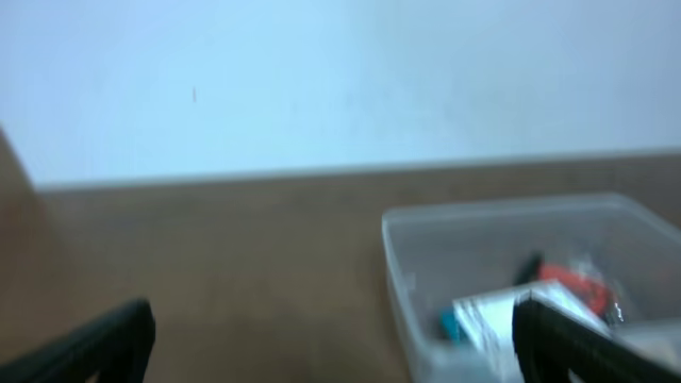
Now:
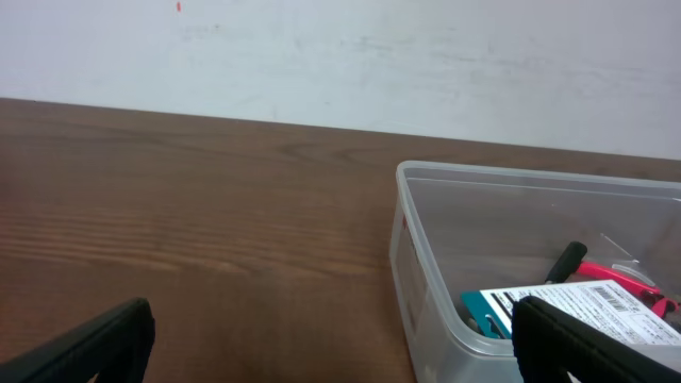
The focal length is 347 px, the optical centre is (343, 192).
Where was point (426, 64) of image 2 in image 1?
[400, 108]
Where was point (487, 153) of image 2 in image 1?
[468, 173]
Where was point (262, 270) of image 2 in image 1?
[289, 311]
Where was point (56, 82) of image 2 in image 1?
[100, 173]
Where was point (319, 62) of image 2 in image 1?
[311, 122]
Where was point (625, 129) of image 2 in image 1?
[589, 130]
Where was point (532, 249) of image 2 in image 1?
[503, 260]
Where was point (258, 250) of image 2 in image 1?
[284, 295]
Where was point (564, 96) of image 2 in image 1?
[527, 113]
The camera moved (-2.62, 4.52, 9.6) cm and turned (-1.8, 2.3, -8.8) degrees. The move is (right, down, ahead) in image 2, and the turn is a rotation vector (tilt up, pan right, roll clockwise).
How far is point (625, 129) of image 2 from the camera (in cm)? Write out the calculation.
In image 1: (589, 130)
Lens distortion: small
Corrected for the turn = (589, 130) rotated by (1.8, -2.3, 8.8) degrees = (577, 157)
Disparity in x = 577 - 625 = -48 px
Pixels from centre = 577 - 343 = 234 px
Depth = (focal length × move right - pixels from centre × move ahead) / disparity = (347 × (-2.62) - 234 × 9.6) / (-48) = (-909.14 - 2246.4) / (-48) = -3155.54 / (-48) = 65.7 cm
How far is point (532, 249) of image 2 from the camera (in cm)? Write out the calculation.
In image 1: (503, 260)
Lens distortion: small
Corrected for the turn = (503, 260) rotated by (1.8, -2.3, 8.8) degrees = (474, 270)
Disparity in x = 474 - 532 = -58 px
Pixels from centre = 474 - 343 = 131 px
Depth = (focal length × move right - pixels from centre × move ahead) / disparity = (347 × (-2.62) - 131 × 9.6) / (-58) = (-909.14 - 1257.6) / (-58) = -2166.74 / (-58) = 37.4 cm
